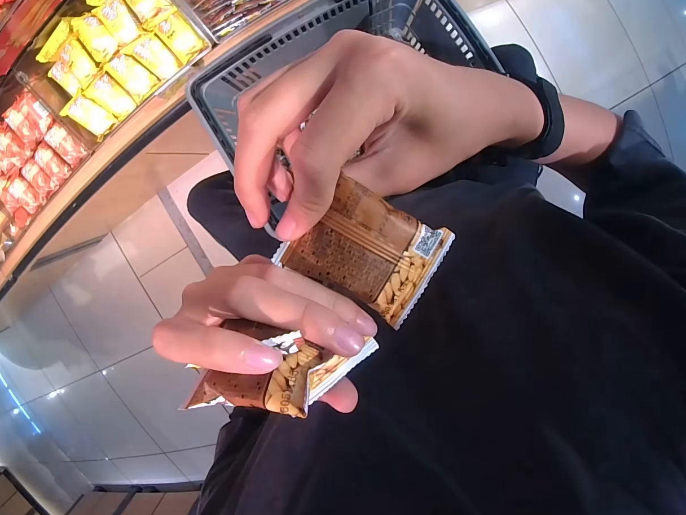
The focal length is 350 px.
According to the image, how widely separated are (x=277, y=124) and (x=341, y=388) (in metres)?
0.12

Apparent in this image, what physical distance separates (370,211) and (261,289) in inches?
2.25

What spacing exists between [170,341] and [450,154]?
0.492 ft

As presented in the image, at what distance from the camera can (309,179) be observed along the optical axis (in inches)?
4.99

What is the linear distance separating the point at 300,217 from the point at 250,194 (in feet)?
0.08

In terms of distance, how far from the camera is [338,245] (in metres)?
0.15

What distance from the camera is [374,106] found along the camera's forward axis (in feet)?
0.39

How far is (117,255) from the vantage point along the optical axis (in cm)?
122.5

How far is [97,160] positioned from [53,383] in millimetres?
1755

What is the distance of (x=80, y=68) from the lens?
0.40 meters

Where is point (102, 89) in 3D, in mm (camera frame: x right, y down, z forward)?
(-394, -297, 437)

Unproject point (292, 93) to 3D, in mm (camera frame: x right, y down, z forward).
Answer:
(-18, -64, 124)

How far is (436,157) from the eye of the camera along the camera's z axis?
154mm

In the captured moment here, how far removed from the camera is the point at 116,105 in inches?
18.16

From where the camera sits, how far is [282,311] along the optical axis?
137 millimetres

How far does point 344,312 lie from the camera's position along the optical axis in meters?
0.16

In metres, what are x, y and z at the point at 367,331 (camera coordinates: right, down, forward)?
(0.013, 0.036, 0.168)
